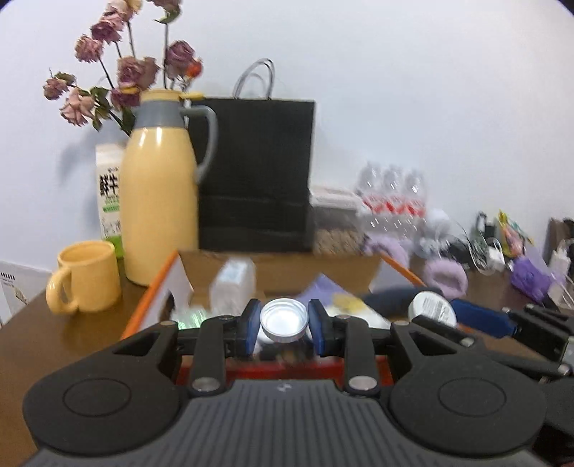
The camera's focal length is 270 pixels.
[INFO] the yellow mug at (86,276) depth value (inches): 11
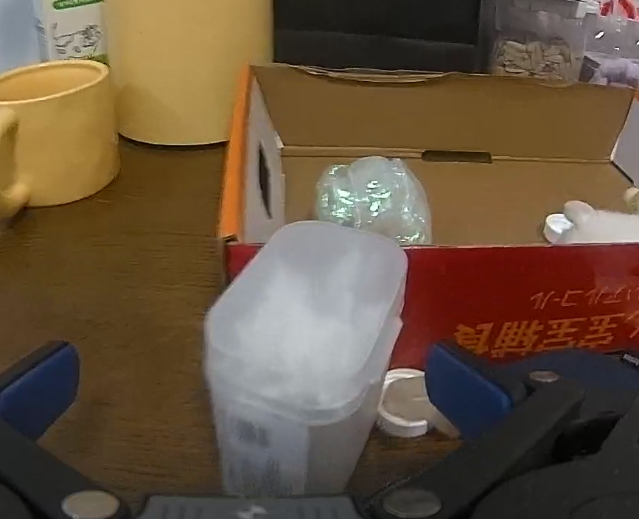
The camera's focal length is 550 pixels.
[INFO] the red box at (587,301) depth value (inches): 8
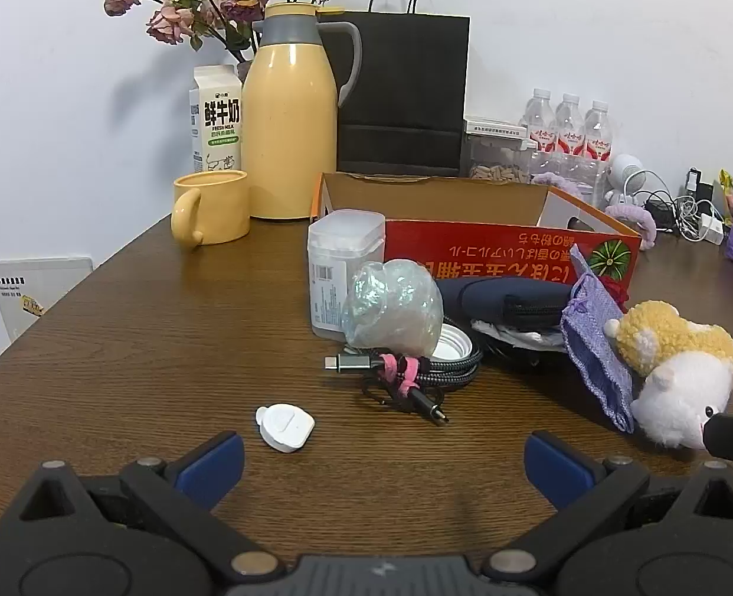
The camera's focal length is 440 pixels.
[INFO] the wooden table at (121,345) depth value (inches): 12
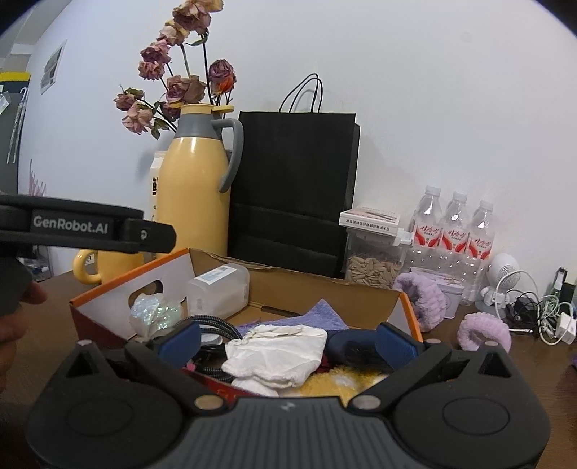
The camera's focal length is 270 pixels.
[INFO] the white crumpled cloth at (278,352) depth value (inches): 8
